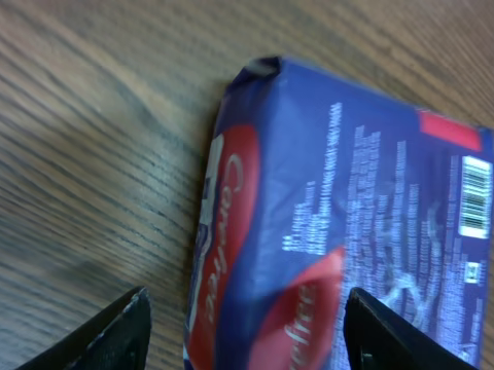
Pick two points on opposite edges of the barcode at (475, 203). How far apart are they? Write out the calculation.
Real size ≈ 3.1 cm
Opposite edges: (474, 236), (478, 159)
Size in pixels = √((478 - 474)² + (236 - 159)²) = 77 px
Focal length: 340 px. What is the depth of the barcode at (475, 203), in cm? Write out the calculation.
Distance from the camera = focal length · real size / size in pixels = 340 · 3.1 / 77 = 13.7 cm
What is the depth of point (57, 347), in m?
0.06
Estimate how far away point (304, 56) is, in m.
0.17
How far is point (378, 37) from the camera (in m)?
0.19
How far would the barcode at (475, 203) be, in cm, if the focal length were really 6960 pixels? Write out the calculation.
Distance from the camera = focal length · real size / size in pixels = 6960 · 3.1 / 77 = 280.2 cm
